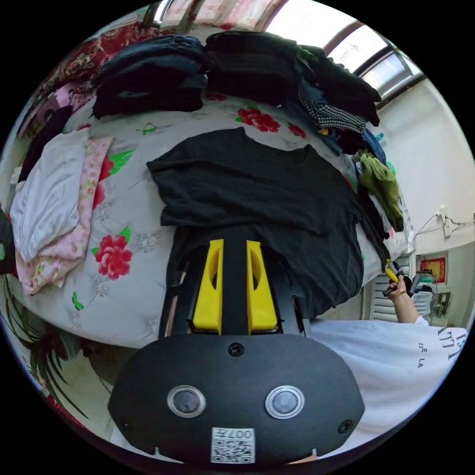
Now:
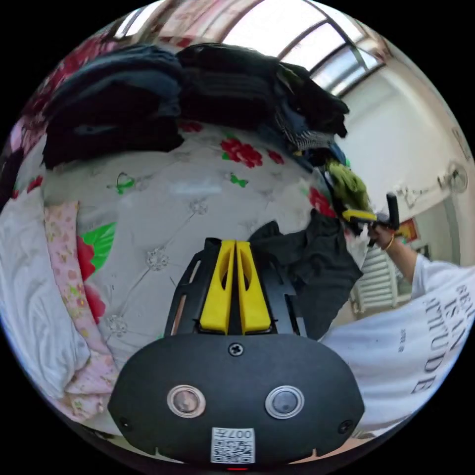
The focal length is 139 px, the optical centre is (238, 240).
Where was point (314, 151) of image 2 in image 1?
[341, 132]
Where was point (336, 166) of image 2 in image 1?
[370, 158]
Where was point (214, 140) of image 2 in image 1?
[234, 107]
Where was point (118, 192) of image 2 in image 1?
[142, 134]
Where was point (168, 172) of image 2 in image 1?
[183, 124]
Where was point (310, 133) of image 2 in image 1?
[332, 110]
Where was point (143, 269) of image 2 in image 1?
[139, 178]
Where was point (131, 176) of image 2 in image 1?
[155, 125]
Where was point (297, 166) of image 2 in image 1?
[321, 145]
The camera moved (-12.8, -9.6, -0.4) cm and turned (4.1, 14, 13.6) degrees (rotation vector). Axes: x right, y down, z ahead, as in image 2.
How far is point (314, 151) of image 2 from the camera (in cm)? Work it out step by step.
Match in image 1: (341, 132)
Lens distortion: too large to triangulate
Depth by eye ≈ 49.8 cm
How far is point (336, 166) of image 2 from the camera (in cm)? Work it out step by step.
Match in image 1: (370, 158)
Lens distortion: too large to triangulate
Depth by eye ≈ 59.7 cm
